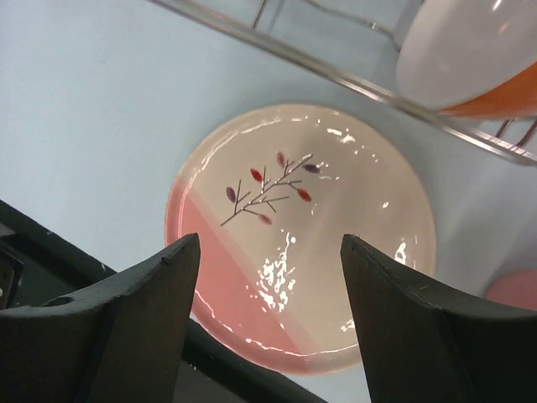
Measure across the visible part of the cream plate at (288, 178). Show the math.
True size ≈ 20.8 cm
Edges: (212, 335), (377, 134)
Size in pixels = sqrt((377 - 212)^2 + (335 - 134)^2) = 260 px
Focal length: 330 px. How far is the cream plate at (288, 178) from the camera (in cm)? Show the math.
Distance from the camera = focal length * true size / size in pixels = 330 * 20.8 / 260 = 26.4 cm
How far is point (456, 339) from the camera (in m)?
0.057
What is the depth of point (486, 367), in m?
0.054
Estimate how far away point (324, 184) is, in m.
0.244
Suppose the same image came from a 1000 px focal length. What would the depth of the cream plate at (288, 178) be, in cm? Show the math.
Distance from the camera = focal length * true size / size in pixels = 1000 * 20.8 / 260 = 80.0 cm
